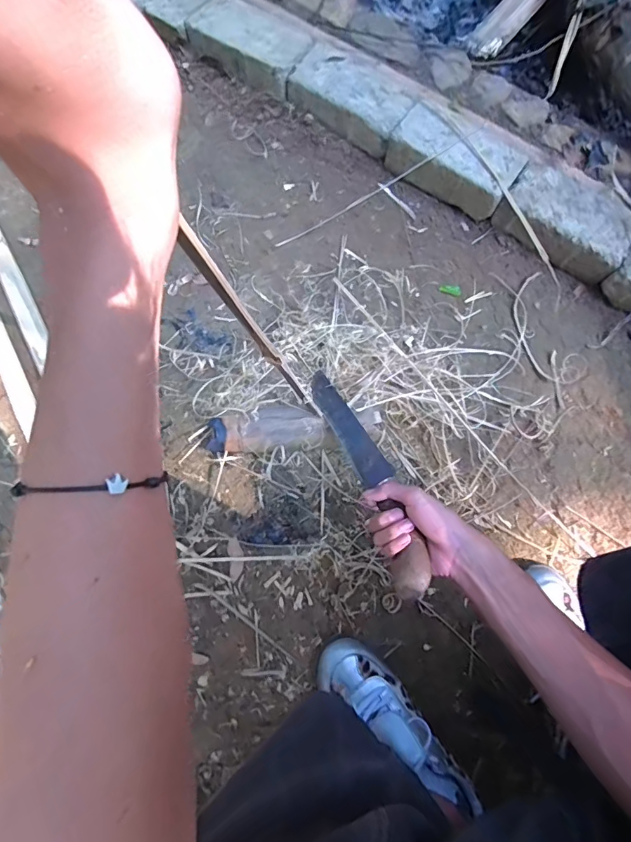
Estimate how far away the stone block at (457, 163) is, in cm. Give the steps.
Edge pixels: (399, 122), (509, 187)
Physical size ≈ 21.9 cm
Apparent size = √((509 - 399)² + (187 - 122)²) = 128 px
Focal length ≈ 450 px
Distance = focal length × physical size / apparent size = 450 × 21.9 / 128 = 77.0 cm
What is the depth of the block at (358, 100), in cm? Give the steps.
Edge pixels: (298, 64), (395, 128)
Physical size ≈ 20.8 cm
Apparent size = √((395 - 298)² + (128 - 64)²) = 116 px
Distance = focal length × physical size / apparent size = 450 × 20.8 / 116 = 80.7 cm
